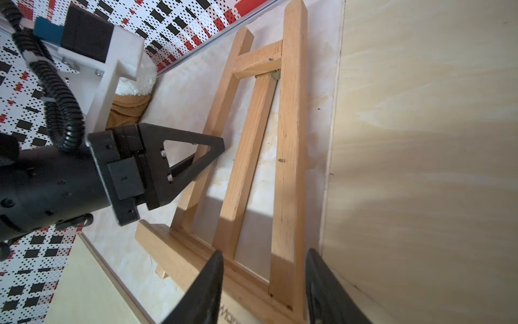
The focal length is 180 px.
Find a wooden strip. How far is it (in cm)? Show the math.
Position in the image: (245, 162)
Opposite edges: (233, 162), (255, 167)
Span in the image = sqrt((255 - 233)^2 + (167 - 162)^2) = 23 px
Actual span: about 2.2 cm
Distance = focal length * actual span / span in the image = 180 * 2.2 / 23 = 17.2 cm
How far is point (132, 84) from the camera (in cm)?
37.3
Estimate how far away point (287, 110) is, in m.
0.141
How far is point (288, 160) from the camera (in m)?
0.130
